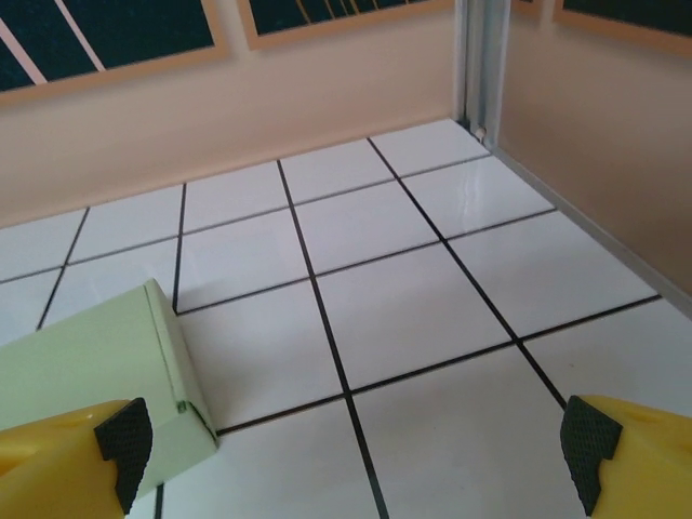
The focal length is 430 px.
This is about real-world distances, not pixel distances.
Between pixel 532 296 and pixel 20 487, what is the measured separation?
260 millimetres

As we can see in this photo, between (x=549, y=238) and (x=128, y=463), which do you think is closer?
(x=128, y=463)

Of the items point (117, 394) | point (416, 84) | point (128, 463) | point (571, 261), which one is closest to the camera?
point (128, 463)

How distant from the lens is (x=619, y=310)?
0.247m

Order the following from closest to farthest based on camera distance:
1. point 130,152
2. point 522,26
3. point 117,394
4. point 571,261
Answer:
point 117,394 < point 571,261 < point 522,26 < point 130,152

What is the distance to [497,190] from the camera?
35.4 cm

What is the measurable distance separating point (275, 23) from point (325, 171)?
15.2 centimetres

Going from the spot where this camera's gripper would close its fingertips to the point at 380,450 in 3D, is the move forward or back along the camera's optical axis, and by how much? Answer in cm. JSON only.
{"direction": "forward", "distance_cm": 11.2}

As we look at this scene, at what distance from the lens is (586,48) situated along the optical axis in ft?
1.111

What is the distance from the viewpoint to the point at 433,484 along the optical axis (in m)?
0.189

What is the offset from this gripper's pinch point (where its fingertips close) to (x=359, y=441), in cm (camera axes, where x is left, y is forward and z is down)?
(-0.5, 11.7, 5.3)

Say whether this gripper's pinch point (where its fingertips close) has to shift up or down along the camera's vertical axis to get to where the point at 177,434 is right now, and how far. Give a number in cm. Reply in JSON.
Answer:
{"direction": "down", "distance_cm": 4.4}

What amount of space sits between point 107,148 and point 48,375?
305mm

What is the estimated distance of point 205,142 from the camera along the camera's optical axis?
464 millimetres

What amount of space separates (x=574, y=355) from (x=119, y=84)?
0.449 meters

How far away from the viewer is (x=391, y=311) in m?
0.270

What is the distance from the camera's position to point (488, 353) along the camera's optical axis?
239mm

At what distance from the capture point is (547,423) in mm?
203

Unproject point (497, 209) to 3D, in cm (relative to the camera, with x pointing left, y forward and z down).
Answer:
(-12.0, 33.6, -4.3)

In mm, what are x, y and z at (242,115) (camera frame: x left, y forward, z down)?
(111, 458, -160)

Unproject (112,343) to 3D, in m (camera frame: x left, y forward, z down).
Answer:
(0.124, 0.226, 0.042)

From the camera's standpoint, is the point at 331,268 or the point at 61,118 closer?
the point at 331,268

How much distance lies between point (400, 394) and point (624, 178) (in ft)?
0.845

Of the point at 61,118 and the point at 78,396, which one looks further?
the point at 61,118

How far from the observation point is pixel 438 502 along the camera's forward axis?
0.602 feet

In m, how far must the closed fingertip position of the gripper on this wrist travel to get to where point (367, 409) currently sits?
0.136

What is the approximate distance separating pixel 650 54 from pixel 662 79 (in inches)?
0.78
